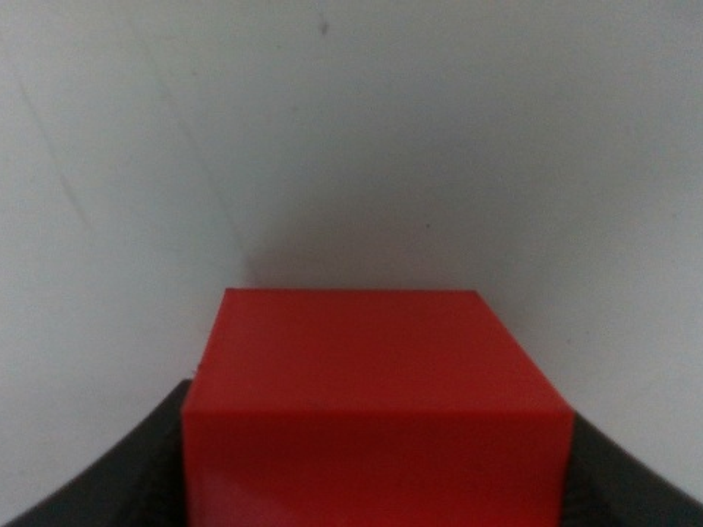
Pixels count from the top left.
How far into the scene is the spot at pixel (x=516, y=243), counting from the camera? No need to be exact. Tell me briefly. -> Looks like 5 inches.
What is the depth value of the spot at pixel (x=54, y=322)? No need to be exact. Answer in a sentence. -> The depth is 5 inches.
Give the depth of the spot at pixel (x=208, y=492) relative to the camera. No need to be exact. Tell me briefly. -> 3 inches.
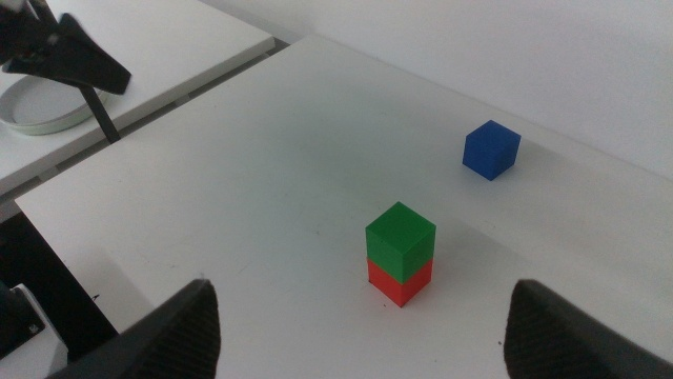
How far into the scene is the spot at pixel (x=428, y=254), counting from the camera? No need to be exact. Tell me briefly. -> Looks like 19 inches.
What is the depth value of the spot at pixel (x=457, y=165)? No need to be exact. Answer in a sentence. -> The depth is 26 inches.
Give the depth of the spot at pixel (x=178, y=30) relative to the camera. No need to be exact. Tell me briefly. -> 40 inches.
